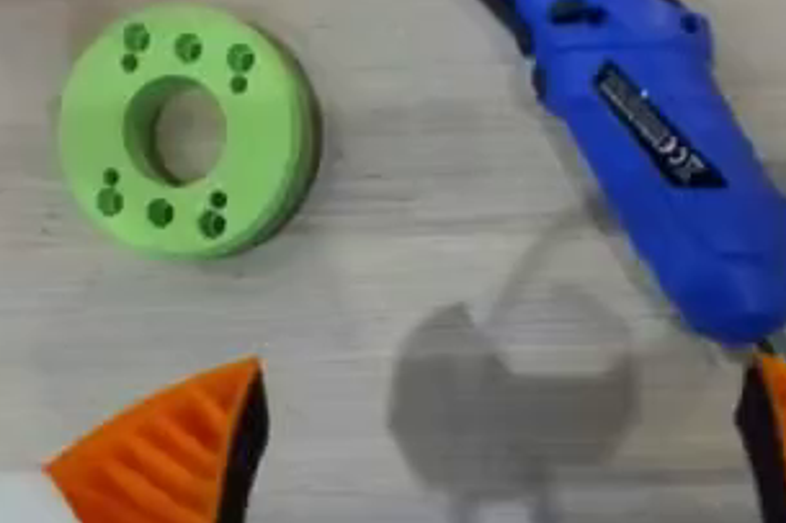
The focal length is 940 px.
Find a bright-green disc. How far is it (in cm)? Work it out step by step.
Location: (179, 47)
Endpoints: (60, 131), (318, 131)
Span in the image = 318 - 60 = 258 px
Real span ~ 9.1 cm
Depth = focal length * real span / span in the image = 940 * 9.1 / 258 = 33.2 cm
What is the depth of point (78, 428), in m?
0.36
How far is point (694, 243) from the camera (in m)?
0.26
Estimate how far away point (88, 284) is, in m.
0.36
